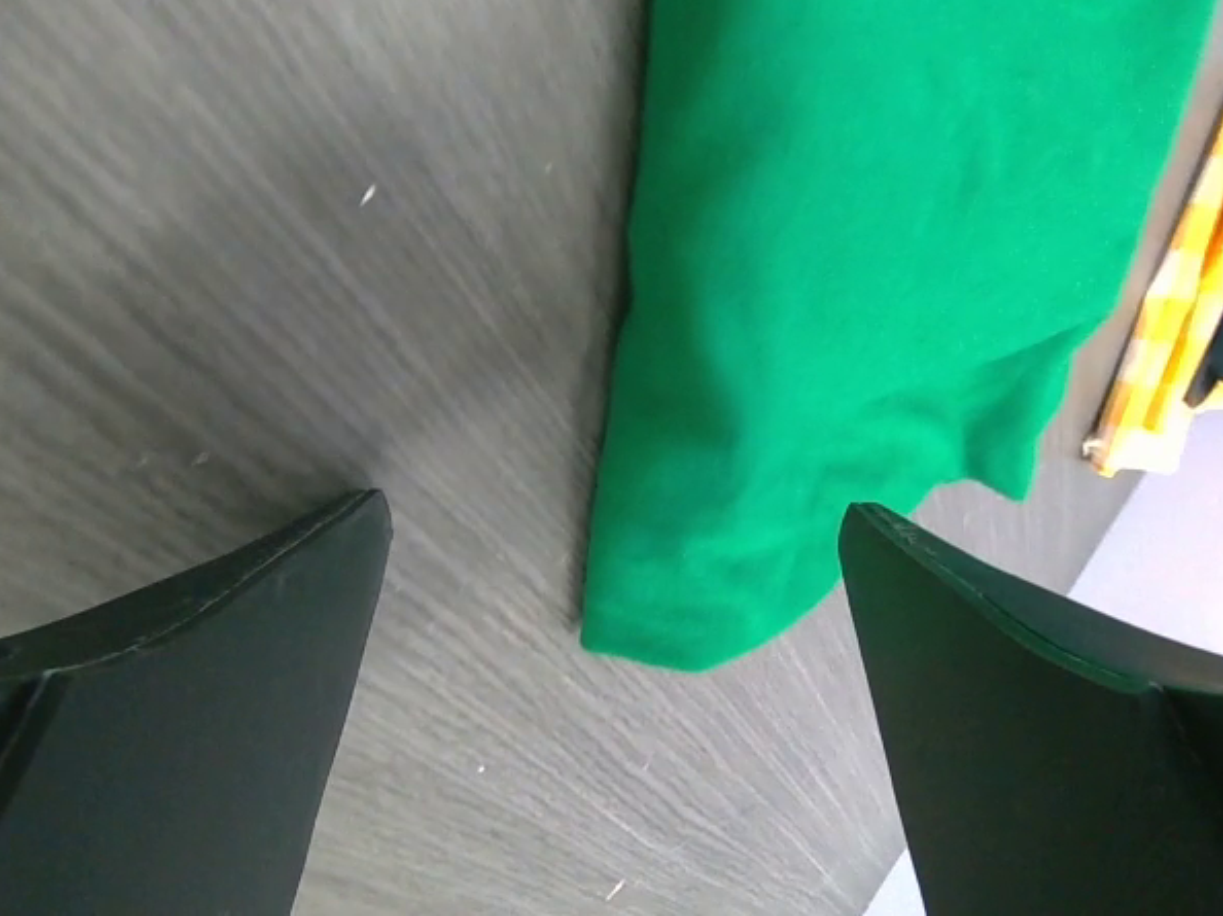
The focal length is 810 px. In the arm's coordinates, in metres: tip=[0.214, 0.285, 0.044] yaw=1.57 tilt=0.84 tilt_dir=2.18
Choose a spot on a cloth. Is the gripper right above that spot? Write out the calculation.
Cloth: at (911, 128)
Where the gripper would land: (508, 459)
Gap right in the image: about 0.076 m
Gap up in the image: about 0.065 m
Image right, in the arm's axes = (cos(yaw), sin(yaw)) = (cos(1.57), sin(1.57)) = (0.001, 1.000)
Image up, in the arm's axes = (-sin(yaw), cos(yaw)) = (-1.000, 0.001)
Move = gap right * image right + gap up * image up = 0.076 * (0.001, 1.000) + 0.065 * (-1.000, 0.001) = (-0.065, 0.076) m
Target = tip + move = (0.214, 0.285) + (-0.065, 0.076) = (0.149, 0.361) m
Length of the move = sqrt((-0.065)^2 + 0.076^2) = 0.100 m
Lined up (within 0.02 m)? 0.100 >= 0.02, so no
